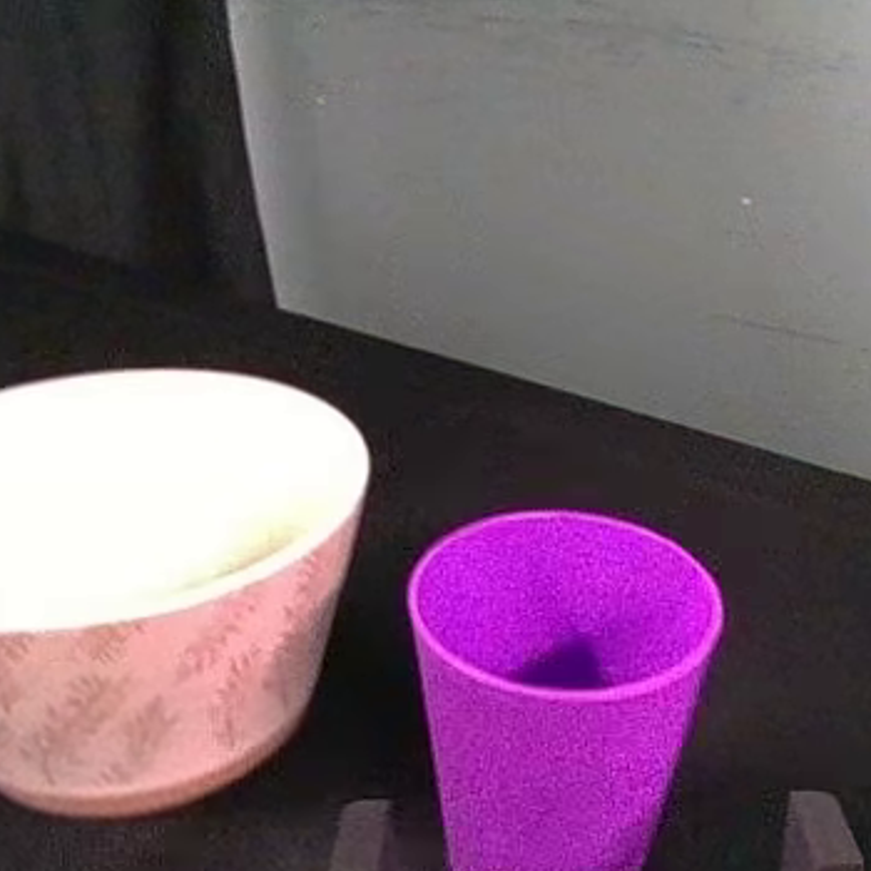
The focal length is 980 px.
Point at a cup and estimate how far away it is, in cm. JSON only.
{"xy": [563, 628], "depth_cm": 23.5}
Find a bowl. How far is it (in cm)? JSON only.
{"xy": [93, 566], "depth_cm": 30.6}
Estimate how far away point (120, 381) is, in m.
0.299
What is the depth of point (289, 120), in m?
0.903
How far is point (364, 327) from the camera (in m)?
0.952
